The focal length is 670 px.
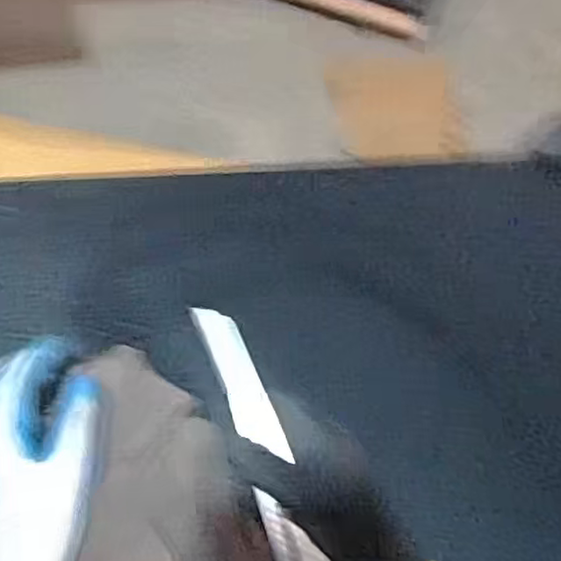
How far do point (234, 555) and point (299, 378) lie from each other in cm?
45.0

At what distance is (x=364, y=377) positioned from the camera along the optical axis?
3.254 ft

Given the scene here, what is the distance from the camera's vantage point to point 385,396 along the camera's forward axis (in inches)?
40.95

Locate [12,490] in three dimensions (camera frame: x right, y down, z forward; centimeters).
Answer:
(-15.6, 12.3, 36.8)

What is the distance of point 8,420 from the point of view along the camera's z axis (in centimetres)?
38.4

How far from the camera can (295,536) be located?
1.475 feet

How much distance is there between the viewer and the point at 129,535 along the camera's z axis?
412mm

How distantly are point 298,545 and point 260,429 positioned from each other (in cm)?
8.1

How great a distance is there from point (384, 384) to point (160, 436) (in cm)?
60.7

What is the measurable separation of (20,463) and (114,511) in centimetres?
7.5

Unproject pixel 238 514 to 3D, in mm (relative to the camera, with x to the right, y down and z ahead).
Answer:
(-30, 164, 461)

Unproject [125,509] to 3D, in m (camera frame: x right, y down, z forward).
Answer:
(-0.100, 0.149, 0.416)

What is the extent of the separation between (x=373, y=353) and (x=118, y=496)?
578 millimetres

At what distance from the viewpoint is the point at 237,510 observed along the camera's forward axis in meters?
0.46

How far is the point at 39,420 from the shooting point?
1.323ft

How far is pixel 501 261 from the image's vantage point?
84.5 centimetres

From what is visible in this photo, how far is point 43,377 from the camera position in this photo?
0.42m
